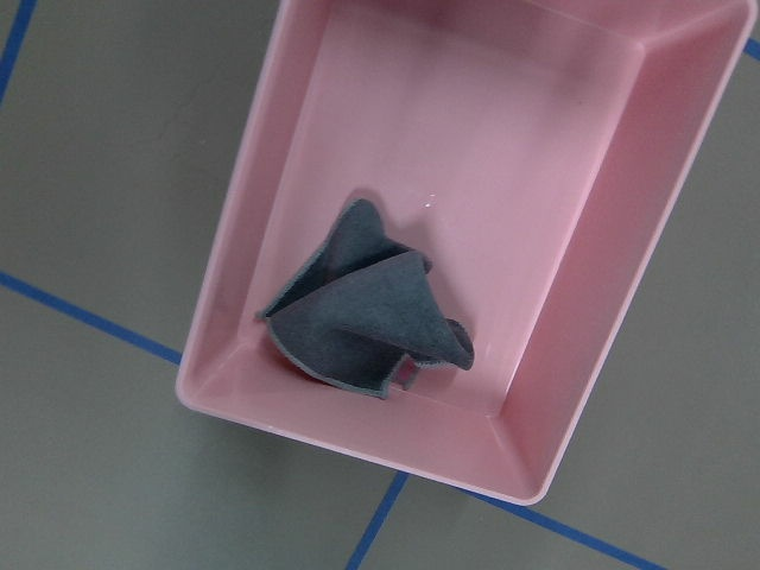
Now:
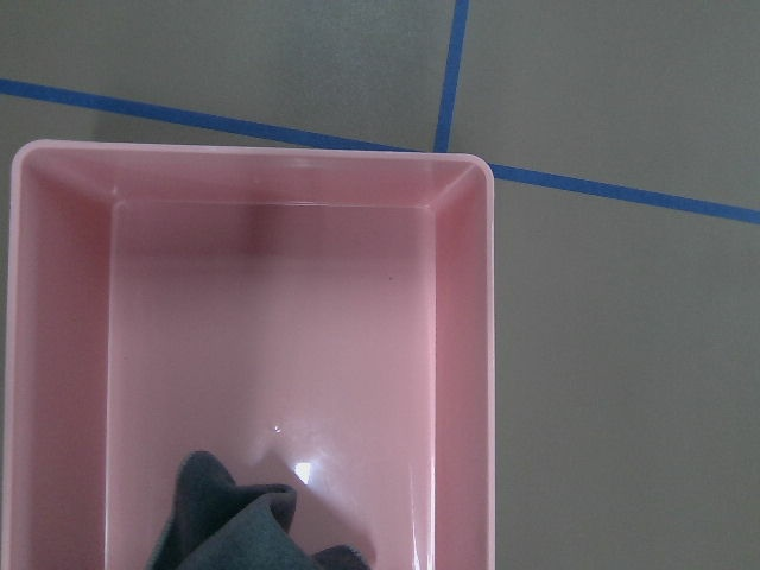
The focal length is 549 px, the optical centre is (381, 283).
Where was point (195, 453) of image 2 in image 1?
[362, 199]
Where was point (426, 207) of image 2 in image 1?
[641, 43]
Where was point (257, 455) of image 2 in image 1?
[407, 220]
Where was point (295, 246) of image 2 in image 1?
[504, 40]
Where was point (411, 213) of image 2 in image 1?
[623, 44]
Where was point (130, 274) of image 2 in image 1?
[348, 17]
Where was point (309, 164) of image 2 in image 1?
out of view
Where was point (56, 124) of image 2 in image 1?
out of view
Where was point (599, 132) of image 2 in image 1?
out of view
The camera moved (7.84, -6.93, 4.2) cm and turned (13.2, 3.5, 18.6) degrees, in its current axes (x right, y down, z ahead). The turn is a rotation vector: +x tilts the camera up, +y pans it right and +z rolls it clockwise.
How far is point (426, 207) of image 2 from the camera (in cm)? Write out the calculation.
Match in image 1: (641, 43)
Lens distortion: small
Corrected for the turn = (641, 43) rotated by (-13.2, -3.5, -18.6) degrees = (521, 127)
Shift in x = 521 − 426 = 95 px
Pixels from centre = 521 − 381 = 140 px
Depth = (focal length × move right − pixels from centre × move ahead) ÷ shift = (549 × 7.84 − 140 × 4.2) ÷ 95 = (4304.16 − 588) ÷ 95 = 3716.16 ÷ 95 = 39.1 cm
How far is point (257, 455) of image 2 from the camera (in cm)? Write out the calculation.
Match in image 1: (407, 220)
Lens distortion: small
Corrected for the turn = (407, 220) rotated by (-13.2, -3.5, -18.6) degrees = (373, 345)
Shift in x = 373 − 257 = 116 px
Pixels from centre = 373 − 381 = -8 px
Depth = (focal length × move right − pixels from centre × move ahead) ÷ shift = (549 × 7.84 − (-8) × 4.2) ÷ 116 = (4304.16 − (-33.6)) ÷ 116 = 4337.76 ÷ 116 = 37.4 cm
